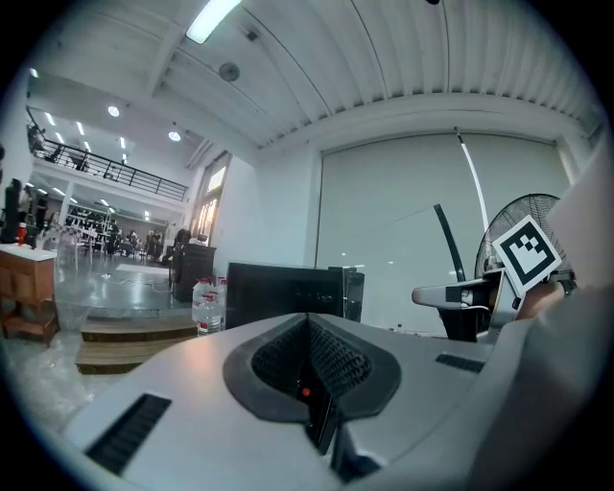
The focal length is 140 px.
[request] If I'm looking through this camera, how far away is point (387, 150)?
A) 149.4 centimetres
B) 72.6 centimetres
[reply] A)
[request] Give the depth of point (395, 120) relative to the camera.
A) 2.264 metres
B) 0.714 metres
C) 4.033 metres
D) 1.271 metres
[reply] D)
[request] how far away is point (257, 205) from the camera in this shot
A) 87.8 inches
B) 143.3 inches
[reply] A)
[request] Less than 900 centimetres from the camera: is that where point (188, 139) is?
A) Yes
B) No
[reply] A)
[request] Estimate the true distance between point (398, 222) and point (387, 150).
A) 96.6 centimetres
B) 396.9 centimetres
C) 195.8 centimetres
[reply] A)
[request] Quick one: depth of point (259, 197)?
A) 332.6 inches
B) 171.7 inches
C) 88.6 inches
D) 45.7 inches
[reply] C)
